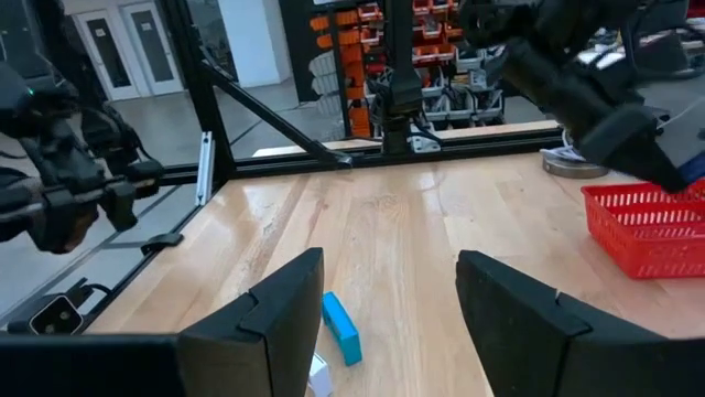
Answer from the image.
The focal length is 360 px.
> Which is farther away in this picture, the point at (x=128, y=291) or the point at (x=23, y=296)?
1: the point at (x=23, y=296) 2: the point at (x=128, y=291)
1: the point at (x=23, y=296)
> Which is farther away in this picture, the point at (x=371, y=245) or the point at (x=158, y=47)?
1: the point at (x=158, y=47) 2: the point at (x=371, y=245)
1: the point at (x=158, y=47)
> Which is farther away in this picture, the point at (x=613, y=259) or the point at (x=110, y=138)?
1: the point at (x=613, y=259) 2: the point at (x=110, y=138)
2: the point at (x=110, y=138)
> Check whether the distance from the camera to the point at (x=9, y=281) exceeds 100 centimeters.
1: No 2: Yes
2: Yes
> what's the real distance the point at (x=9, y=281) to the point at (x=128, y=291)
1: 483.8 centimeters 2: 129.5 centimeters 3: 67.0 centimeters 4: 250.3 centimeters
4: 250.3 centimeters
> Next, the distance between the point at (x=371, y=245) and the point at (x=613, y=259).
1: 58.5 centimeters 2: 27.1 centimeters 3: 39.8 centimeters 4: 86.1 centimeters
2: 27.1 centimeters
